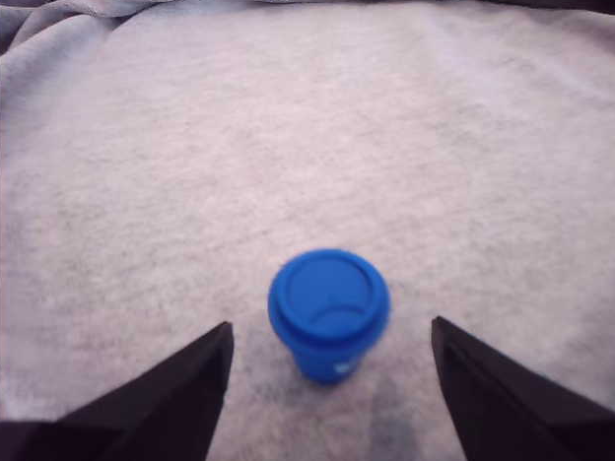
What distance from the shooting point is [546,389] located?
0.087 m

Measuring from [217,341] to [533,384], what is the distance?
0.074 m

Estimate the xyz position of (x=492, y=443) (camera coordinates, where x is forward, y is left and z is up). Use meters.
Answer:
(0.095, -0.039, -0.045)

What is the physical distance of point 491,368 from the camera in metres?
0.096

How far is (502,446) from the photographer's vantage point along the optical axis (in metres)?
0.090

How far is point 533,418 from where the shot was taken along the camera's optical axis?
0.079 metres

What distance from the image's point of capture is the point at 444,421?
0.527 feet

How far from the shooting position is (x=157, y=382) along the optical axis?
0.095 metres

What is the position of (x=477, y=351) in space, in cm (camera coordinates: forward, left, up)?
(10.5, -4.0, -2.9)

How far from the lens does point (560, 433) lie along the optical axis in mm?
72

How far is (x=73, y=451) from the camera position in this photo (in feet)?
0.211

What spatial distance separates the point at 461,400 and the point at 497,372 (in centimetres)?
1.9

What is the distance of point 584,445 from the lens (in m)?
0.065

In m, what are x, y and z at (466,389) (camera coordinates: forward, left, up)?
(0.105, -0.037, -0.038)
